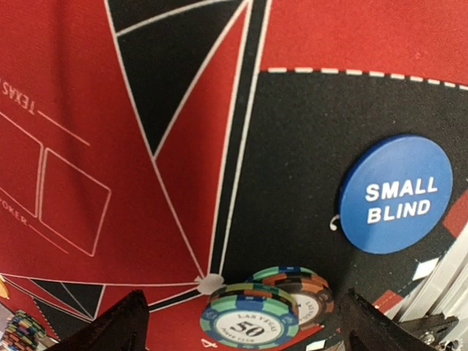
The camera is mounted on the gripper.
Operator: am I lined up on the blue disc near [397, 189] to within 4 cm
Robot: no
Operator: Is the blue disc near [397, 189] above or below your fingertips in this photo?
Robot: above
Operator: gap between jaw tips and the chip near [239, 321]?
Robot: 0.009 m
